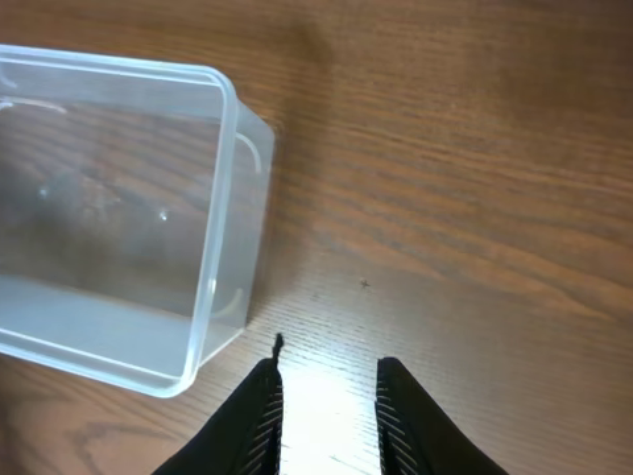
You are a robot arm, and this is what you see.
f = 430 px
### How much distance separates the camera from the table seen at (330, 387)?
Approx. 0.319m

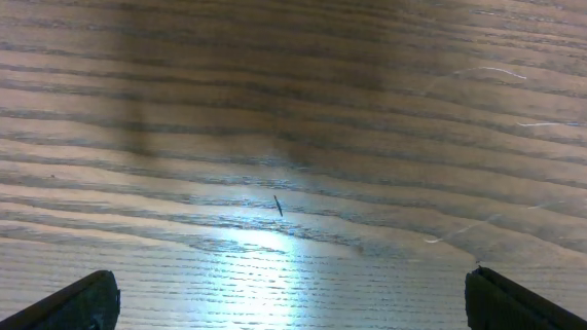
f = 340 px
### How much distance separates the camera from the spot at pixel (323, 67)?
Approx. 0.145m

